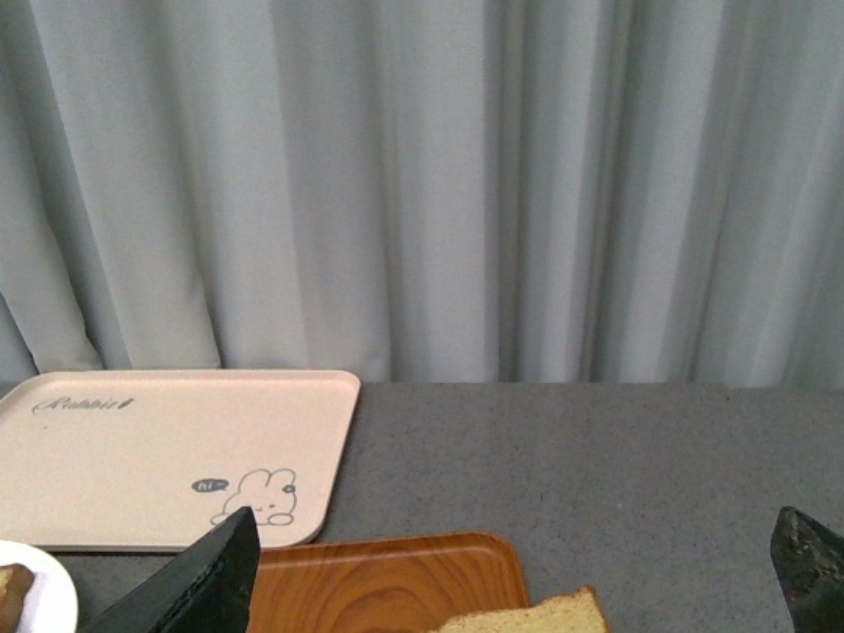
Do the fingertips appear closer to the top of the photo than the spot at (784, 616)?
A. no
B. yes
B.
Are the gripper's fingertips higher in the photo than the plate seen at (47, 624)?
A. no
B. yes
B.
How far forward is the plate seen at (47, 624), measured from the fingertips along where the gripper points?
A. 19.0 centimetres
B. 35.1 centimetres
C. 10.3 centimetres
A.
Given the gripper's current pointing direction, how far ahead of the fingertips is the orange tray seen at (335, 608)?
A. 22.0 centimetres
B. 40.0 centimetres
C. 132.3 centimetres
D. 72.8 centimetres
A.
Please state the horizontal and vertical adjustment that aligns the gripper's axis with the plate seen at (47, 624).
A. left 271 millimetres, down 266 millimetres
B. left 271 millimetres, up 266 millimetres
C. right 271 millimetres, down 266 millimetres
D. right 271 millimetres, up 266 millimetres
A.
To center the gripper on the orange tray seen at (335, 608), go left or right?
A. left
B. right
A.
